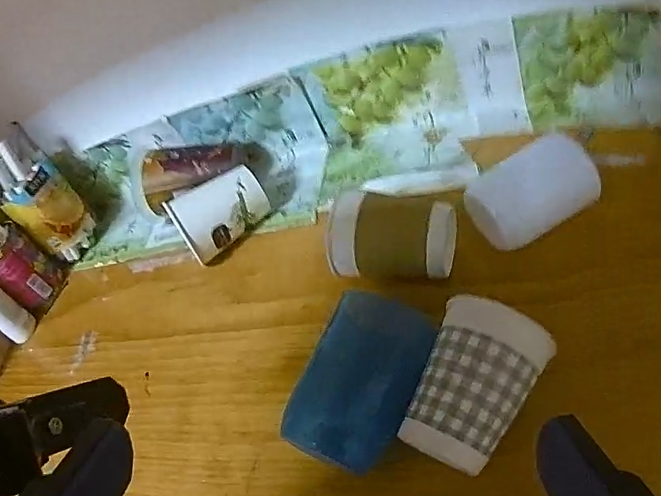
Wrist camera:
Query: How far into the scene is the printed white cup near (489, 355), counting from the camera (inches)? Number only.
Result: 9.6
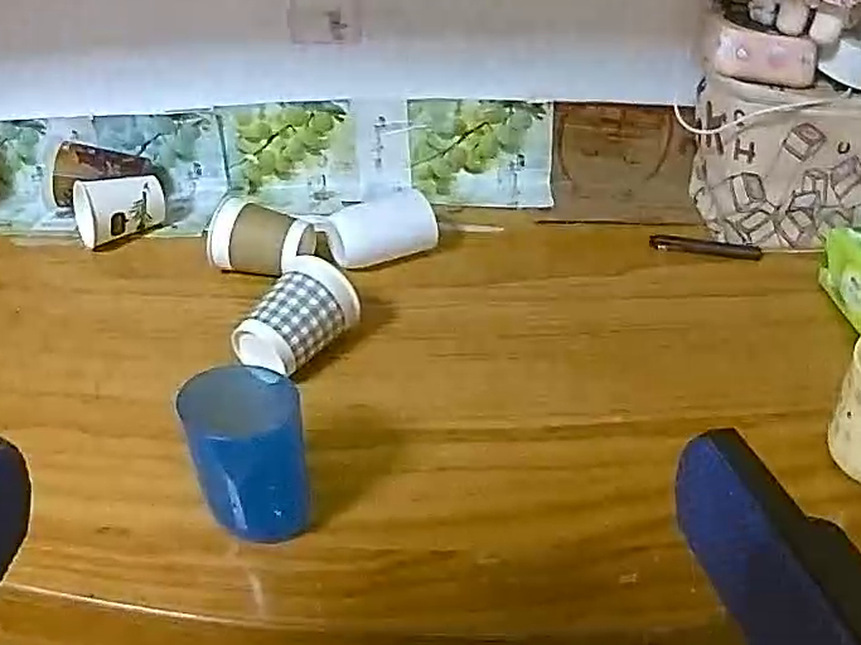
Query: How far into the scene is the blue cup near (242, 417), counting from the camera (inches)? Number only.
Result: 16.1
